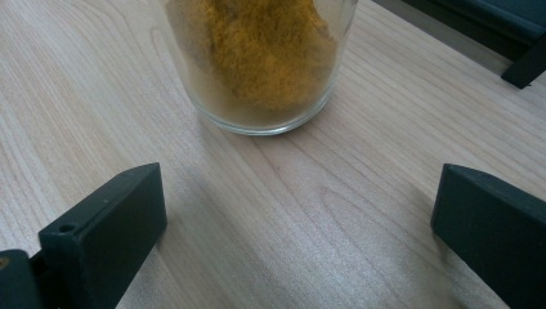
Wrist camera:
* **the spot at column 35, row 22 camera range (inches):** 6.0
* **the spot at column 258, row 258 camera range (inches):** 3.8
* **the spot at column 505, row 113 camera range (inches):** 4.8
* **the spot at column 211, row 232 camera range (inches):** 3.9
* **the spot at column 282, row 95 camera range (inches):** 3.7
